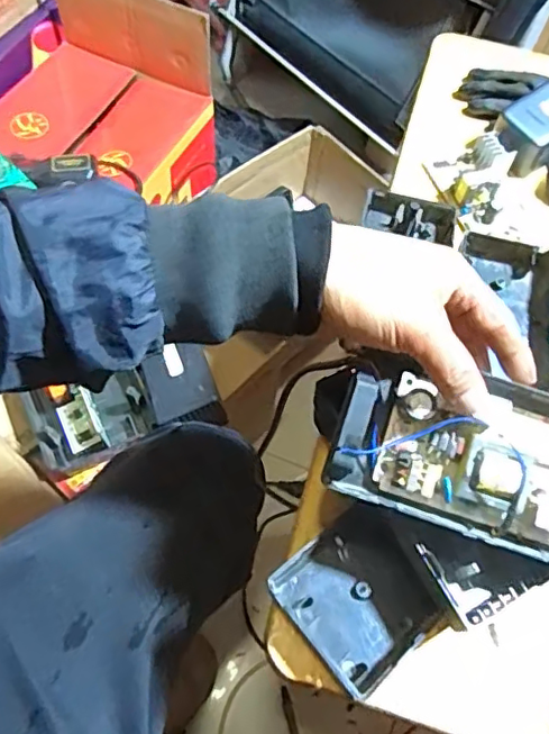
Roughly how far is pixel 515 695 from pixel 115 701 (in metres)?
0.28

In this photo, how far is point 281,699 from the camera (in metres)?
0.89

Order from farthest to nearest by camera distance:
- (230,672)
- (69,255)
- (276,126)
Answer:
(276,126) → (230,672) → (69,255)

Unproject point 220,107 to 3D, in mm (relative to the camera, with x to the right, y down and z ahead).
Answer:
(-114, -550, 1326)

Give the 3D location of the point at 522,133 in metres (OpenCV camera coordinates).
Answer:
(0.226, -0.213, 0.565)

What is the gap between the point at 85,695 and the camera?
48.1cm

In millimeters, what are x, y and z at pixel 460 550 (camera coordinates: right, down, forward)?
(114, 111, 401)

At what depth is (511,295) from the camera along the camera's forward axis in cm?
51.7

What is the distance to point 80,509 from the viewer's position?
21.02 inches

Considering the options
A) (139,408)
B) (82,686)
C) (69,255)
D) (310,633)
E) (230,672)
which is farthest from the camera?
(230,672)

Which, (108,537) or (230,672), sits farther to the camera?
(230,672)

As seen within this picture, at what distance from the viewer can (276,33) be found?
3.775ft

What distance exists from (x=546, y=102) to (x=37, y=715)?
64.5 cm

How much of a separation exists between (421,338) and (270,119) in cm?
109.2

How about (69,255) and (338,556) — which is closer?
(69,255)

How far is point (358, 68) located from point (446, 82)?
460 millimetres

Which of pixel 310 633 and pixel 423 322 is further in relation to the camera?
pixel 310 633

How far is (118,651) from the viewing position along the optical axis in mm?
497

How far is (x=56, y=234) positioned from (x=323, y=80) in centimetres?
99.2

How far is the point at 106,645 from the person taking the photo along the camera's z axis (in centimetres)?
49.5

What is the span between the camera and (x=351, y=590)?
0.42m

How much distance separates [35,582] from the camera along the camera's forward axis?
49.9cm

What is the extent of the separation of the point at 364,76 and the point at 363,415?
2.923 feet
